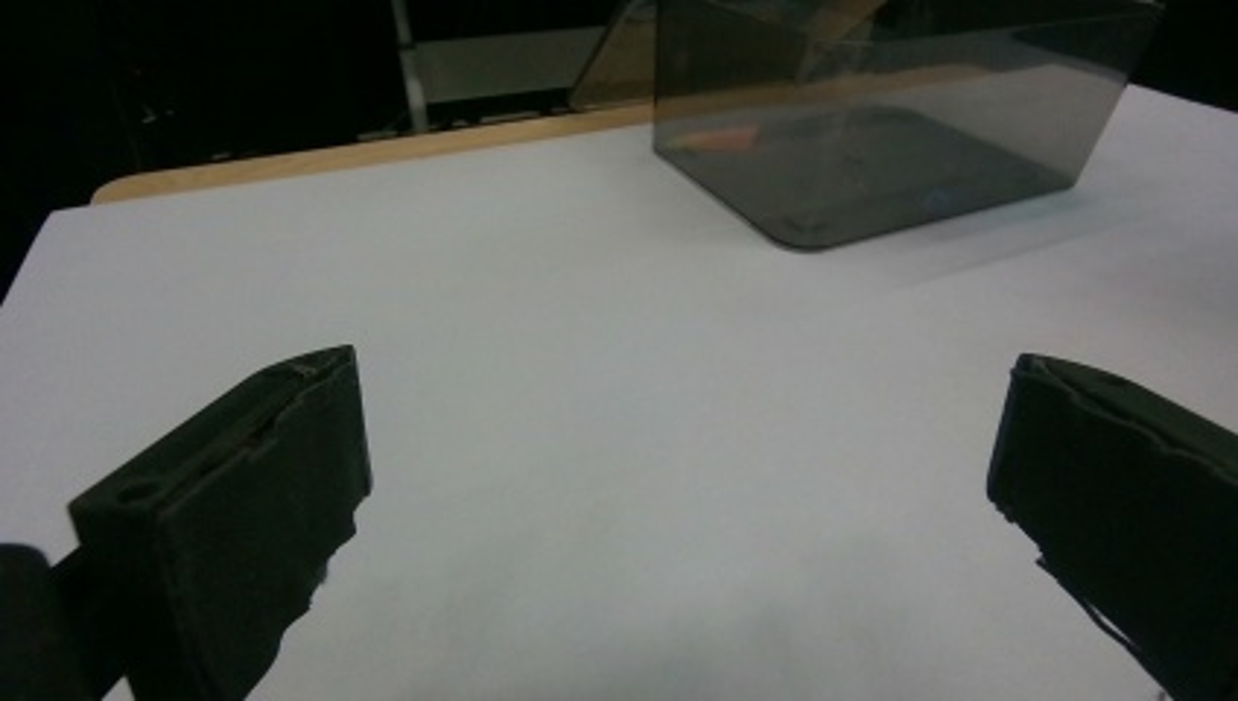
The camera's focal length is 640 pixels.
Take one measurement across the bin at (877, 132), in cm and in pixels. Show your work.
Actual size ≈ 25.6 cm
Edge pixels: (655, 125), (1105, 125)
Size in pixels = 1105 - 655 = 450 px
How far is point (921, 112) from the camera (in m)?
0.291
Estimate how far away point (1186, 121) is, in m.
0.478
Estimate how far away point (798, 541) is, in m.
0.188
